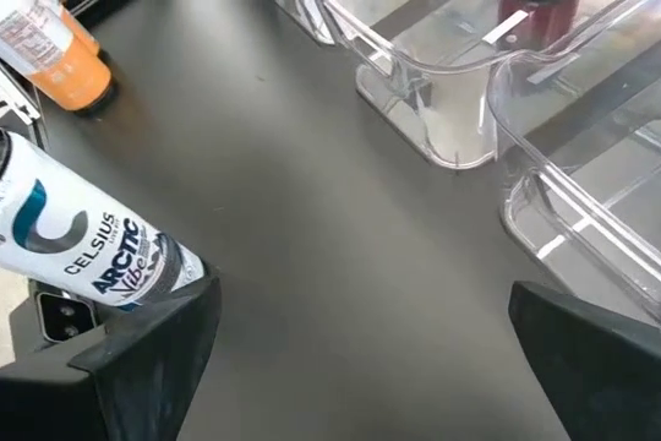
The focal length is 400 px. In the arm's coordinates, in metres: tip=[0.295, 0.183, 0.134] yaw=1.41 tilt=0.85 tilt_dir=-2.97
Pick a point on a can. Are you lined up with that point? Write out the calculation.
Can: pixel (25, 216)
Where the gripper would land if it went straight down: (432, 351)
Gap right in the image ≈ -0.150 m
Gap up in the image ≈ 0.045 m
Image right, in the arm's axes = (cos(yaw), sin(yaw)) = (cos(1.41), sin(1.41)) = (0.160, 0.987)
Image up, in the arm's axes = (-sin(yaw), cos(yaw)) = (-0.987, 0.160)
Move = gap right × image right + gap up × image up = -0.150 × (0.160, 0.987) + 0.045 × (-0.987, 0.160) = (-0.068, -0.141) m
Target = tip + move = (0.295, 0.183) + (-0.068, -0.141) = (0.227, 0.042) m
Distance to move = √((-0.068)² + (-0.141)²) = 0.157 m
Lined up (within 0.02 m)? 0.157 ≥ 0.02, so no
